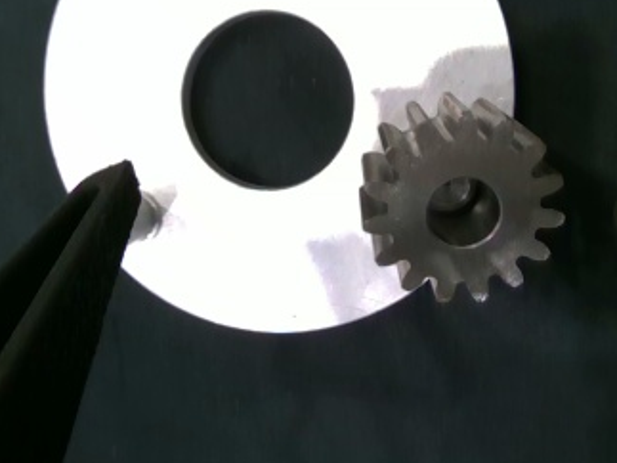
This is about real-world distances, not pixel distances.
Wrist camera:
[INFO] Euclidean the point at [180, 305]–the point at [329, 425]: 60 millimeters
[INFO] viewer distance to the point at [354, 173]: 172 millimeters
[INFO] camera range to the point at [562, 148]: 169 millimeters
[INFO] the point at [180, 305] depth from viewpoint: 191 millimeters
[INFO] the point at [245, 131] → the point at [262, 421] length: 93 millimeters
[INFO] the point at [262, 421] distance from lens: 202 millimeters
[INFO] camera range to the point at [329, 425]: 198 millimeters
[INFO] the point at [300, 425] z-depth: 200 millimeters
